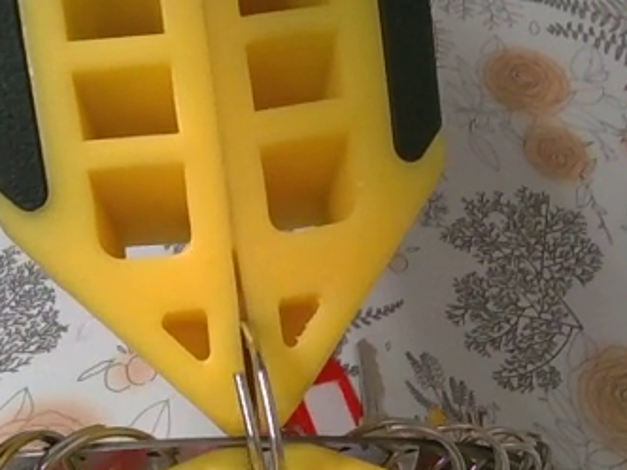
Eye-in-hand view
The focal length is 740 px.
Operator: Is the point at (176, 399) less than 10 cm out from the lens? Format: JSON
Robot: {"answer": false}
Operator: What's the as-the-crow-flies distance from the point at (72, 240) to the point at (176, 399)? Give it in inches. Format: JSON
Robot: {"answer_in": 7}
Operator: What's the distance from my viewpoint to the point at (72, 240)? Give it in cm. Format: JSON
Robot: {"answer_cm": 8}
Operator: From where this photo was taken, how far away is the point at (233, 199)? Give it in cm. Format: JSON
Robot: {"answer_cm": 8}
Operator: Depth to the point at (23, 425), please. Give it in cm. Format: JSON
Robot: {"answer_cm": 23}
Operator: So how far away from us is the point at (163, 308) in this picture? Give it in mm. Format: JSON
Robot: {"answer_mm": 82}
